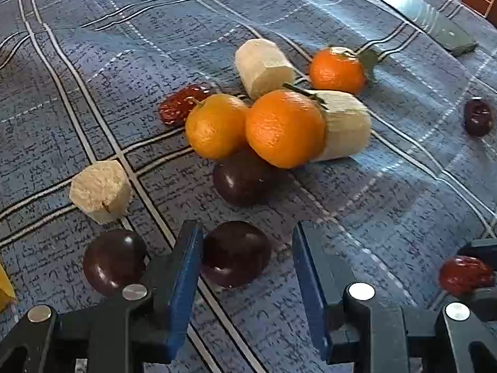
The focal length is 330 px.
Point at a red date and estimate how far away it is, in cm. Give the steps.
Position in the image: (174, 109)
Edges: (163, 123), (202, 83)
Span in the image = sqrt((202 - 163)^2 + (123 - 83)^2) = 56 px
Actual span: about 3.2 cm
Distance = focal length * actual span / span in the image = 330 * 3.2 / 56 = 18.9 cm
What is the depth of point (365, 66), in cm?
19.6
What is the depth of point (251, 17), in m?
0.266
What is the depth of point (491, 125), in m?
0.194
